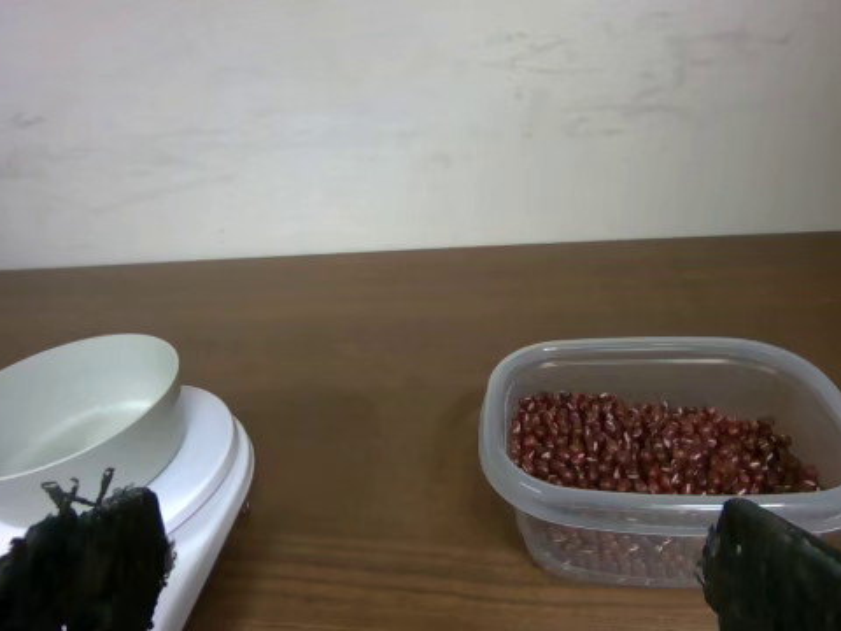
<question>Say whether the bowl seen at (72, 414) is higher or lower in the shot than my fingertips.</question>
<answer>Higher.</answer>
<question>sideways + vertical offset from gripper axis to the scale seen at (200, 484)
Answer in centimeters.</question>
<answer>left: 12.9 / down: 13.5</answer>
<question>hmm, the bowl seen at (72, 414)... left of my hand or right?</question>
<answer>left</answer>
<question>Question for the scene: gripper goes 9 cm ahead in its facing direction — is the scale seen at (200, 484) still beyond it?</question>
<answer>Yes.</answer>
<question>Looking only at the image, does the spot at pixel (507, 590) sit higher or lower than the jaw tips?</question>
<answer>Lower.</answer>
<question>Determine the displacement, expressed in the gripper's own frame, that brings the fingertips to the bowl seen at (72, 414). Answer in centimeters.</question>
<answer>left: 22.7 / down: 12.7 / forward: 21.3</answer>
